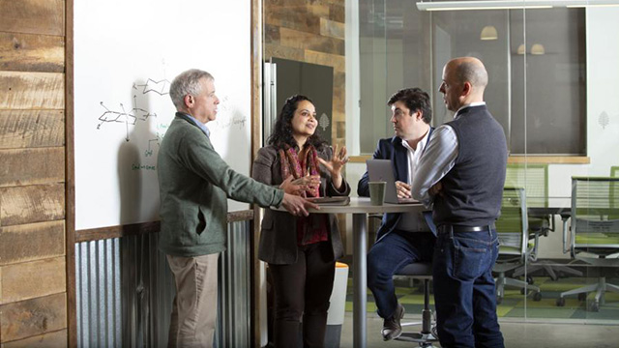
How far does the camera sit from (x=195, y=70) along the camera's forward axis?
3.81 metres

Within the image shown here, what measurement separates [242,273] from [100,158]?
139cm

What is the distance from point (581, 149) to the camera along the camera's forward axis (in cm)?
583

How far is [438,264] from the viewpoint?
3.70 meters

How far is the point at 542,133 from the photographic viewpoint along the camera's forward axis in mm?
5949

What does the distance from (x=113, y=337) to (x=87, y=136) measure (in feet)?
3.01

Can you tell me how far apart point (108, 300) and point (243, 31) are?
1813mm

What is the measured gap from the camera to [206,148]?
3.66 metres

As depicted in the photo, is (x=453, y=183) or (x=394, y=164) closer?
(x=453, y=183)

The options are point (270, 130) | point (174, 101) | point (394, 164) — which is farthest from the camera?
point (270, 130)

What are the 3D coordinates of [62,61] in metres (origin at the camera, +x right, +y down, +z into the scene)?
(-0.99, -0.45, 3.31)

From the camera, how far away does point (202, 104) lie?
3818 mm

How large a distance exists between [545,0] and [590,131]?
100cm

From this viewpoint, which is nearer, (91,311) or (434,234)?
(91,311)

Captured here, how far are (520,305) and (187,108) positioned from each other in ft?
10.7

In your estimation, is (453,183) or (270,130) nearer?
(453,183)

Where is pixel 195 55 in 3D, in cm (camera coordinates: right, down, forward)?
(-59, -61, 427)

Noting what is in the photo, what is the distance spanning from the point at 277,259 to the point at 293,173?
46 cm

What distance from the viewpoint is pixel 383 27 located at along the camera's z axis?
6.28 m

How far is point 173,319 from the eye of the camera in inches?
157

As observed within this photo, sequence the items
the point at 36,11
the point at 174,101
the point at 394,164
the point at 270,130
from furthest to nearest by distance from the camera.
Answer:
the point at 270,130
the point at 394,164
the point at 174,101
the point at 36,11

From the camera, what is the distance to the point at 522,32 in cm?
603

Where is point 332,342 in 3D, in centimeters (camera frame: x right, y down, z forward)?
(14, 102, 501)
